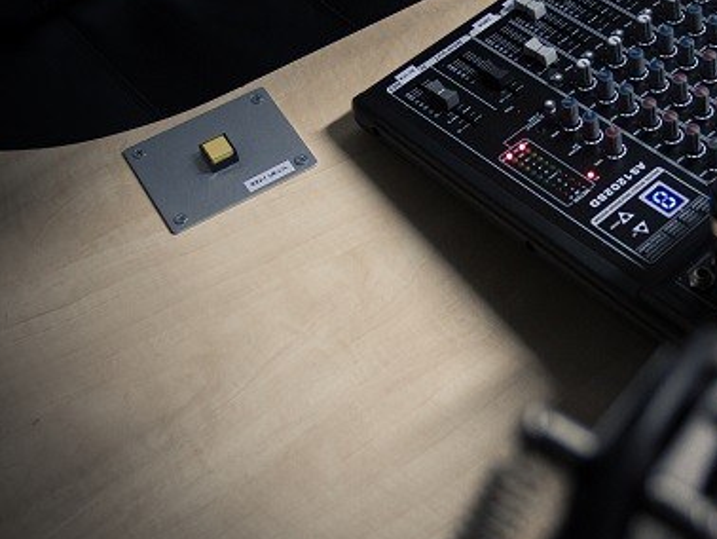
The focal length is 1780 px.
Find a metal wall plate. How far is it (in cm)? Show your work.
Pixel: (230, 183)
Endpoints: (143, 186), (294, 131)
Apparent span = √((294 - 143)² + (186 - 131)²) = 161 px
Real span ≈ 11.9 cm
Depth = focal length · real span / apparent span = 1780 · 11.9 / 161 = 131.6 cm
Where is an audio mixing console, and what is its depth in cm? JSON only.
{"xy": [678, 116], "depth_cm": 126.1}
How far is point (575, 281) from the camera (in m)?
1.220
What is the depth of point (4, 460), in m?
1.175
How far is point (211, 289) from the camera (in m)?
1.249
